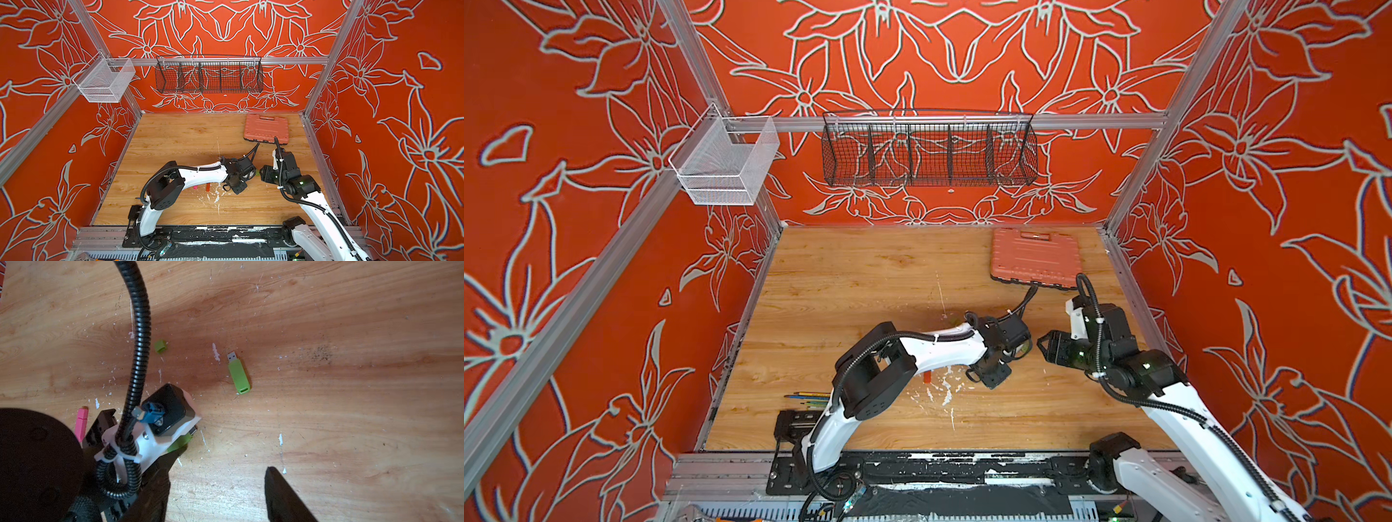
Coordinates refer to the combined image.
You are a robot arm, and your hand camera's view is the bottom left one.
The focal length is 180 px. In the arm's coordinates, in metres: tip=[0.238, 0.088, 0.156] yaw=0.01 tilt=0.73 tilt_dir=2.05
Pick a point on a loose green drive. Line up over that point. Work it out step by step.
Loose green drive: at (239, 376)
Spot straight below the gripper: (261, 439)
Gap right in the picture: about -0.026 m
Gap up in the picture: about 0.075 m
Picture right, in the arm's axes = (cos(yaw), sin(yaw)) = (cos(0.01), sin(0.01)) = (1.000, 0.010)
Picture up, in the arm's axes = (-sin(yaw), cos(yaw)) = (-0.010, 1.000)
Move = gap right * picture right + gap up * picture up = -0.026 * (1.000, 0.010) + 0.075 * (-0.010, 1.000) = (-0.027, 0.075) m
Goal = tip + move = (0.238, 0.088) + (-0.027, 0.075) = (0.211, 0.163) m
Length of the move = sqrt((-0.027)^2 + 0.075^2) = 0.080 m
Already lined up (within 0.02 m)? 0.080 >= 0.02, so no
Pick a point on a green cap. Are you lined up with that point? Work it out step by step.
Green cap: at (160, 346)
Spot straight below the gripper: (261, 439)
Gap right in the picture: about -0.162 m
Gap up in the picture: about 0.132 m
Picture right, in the arm's axes = (cos(yaw), sin(yaw)) = (cos(0.01), sin(0.01)) = (1.000, 0.010)
Picture up, in the arm's axes = (-sin(yaw), cos(yaw)) = (-0.010, 1.000)
Move = gap right * picture right + gap up * picture up = -0.162 * (1.000, 0.010) + 0.132 * (-0.010, 1.000) = (-0.163, 0.130) m
Goal = tip + move = (0.238, 0.088) + (-0.163, 0.130) = (0.075, 0.218) m
Length of the move = sqrt((-0.163)^2 + 0.130^2) = 0.208 m
Lined up (within 0.02 m)? 0.208 >= 0.02, so no
